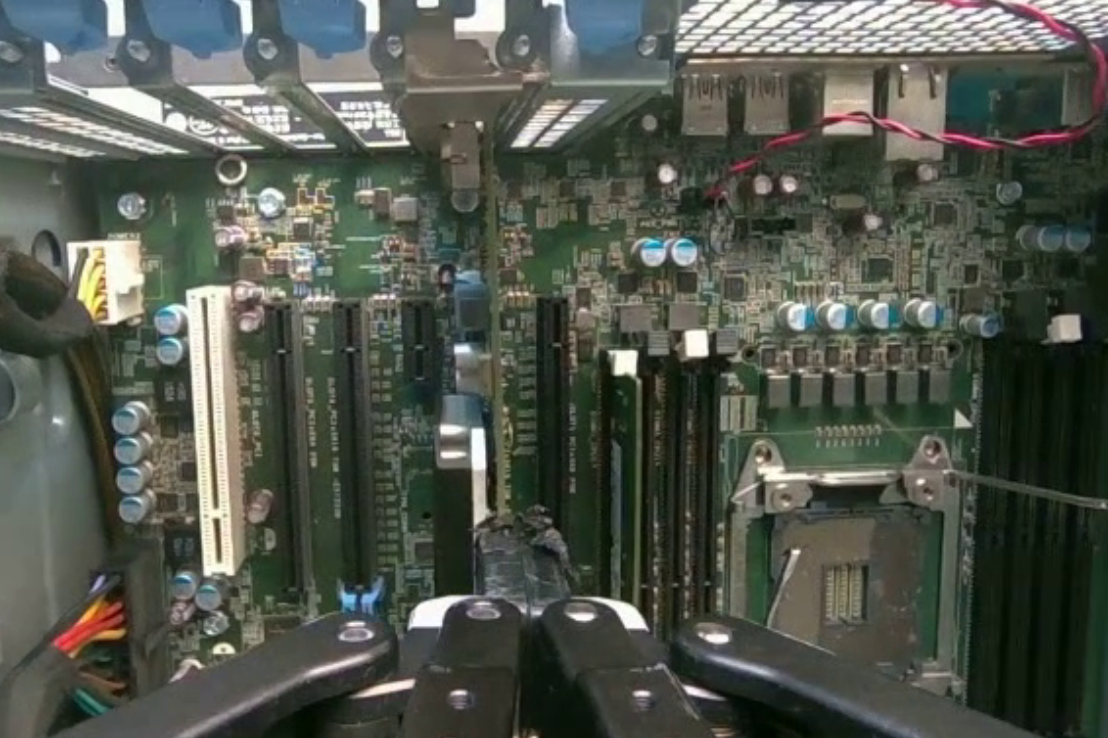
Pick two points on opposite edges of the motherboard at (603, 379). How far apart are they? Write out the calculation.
Real size ≈ 27.4 cm
Edge pixels: (114, 358), (982, 396)
Apparent size = √((982 − 114)² + (396 − 358)²) = 869 px
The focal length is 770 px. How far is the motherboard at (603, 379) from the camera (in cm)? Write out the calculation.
Distance = focal length × real size ÷ apparent size = 770 × 27.4 ÷ 869 = 24.3 cm
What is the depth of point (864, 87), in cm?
20.7
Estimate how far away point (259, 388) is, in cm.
23.7
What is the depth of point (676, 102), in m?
0.222
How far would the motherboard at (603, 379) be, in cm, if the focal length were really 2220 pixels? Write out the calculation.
Distance = focal length × real size ÷ apparent size = 2220 × 27.4 ÷ 869 = 70.0 cm
